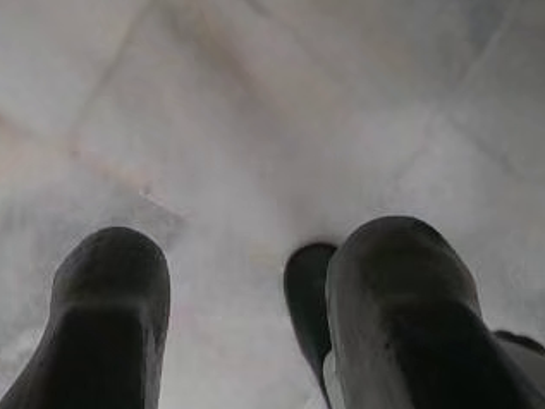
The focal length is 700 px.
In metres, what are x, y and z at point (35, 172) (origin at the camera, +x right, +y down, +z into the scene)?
(-0.206, -0.028, 0.592)

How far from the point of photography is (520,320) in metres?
0.588

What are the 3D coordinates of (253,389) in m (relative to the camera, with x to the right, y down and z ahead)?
(-0.017, 0.158, 0.593)

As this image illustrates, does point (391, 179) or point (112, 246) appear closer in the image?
point (112, 246)

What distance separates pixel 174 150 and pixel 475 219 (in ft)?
0.825

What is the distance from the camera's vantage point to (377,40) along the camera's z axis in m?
0.577

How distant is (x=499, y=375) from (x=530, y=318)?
556mm

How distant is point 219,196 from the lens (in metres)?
0.587

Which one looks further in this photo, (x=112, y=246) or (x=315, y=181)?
(x=315, y=181)

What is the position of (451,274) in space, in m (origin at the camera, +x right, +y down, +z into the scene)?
(0.021, 0.008, 0.087)

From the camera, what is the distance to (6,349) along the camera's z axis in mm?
600

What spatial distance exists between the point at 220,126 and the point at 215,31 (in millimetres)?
77

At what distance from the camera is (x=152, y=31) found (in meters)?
0.582

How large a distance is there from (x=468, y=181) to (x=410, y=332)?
0.527 m

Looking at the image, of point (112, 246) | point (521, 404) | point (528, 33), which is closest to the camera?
point (521, 404)

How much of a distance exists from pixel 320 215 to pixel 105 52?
226mm

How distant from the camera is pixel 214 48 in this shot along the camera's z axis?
58.1cm

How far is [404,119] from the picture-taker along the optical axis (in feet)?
1.901

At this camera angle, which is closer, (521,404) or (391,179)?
(521,404)

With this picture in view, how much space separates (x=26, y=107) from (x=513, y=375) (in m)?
0.579

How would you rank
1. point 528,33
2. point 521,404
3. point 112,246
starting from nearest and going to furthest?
point 521,404, point 112,246, point 528,33

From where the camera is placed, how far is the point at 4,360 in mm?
601

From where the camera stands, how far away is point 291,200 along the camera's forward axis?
585mm
